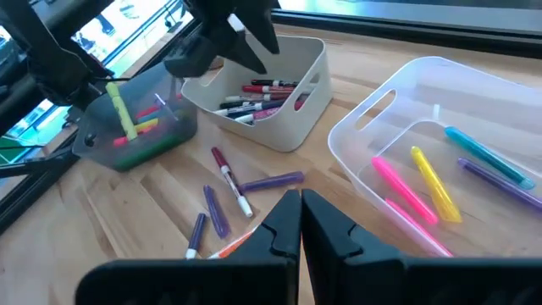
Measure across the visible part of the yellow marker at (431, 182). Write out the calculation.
Real span ≈ 8.2 cm
Opposite edges: (411, 149), (454, 221)
Span in pixels = √((454 − 411)² + (221 − 149)²) = 84 px
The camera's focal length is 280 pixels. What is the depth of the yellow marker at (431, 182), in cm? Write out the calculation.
Depth = focal length × real span / span in pixels = 280 × 8.2 / 84 = 27.3 cm
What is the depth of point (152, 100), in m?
0.526
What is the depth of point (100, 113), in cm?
51.9
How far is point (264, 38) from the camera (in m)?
0.334
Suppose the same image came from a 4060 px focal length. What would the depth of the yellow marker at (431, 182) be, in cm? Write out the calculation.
Depth = focal length × real span / span in pixels = 4060 × 8.2 / 84 = 396.3 cm
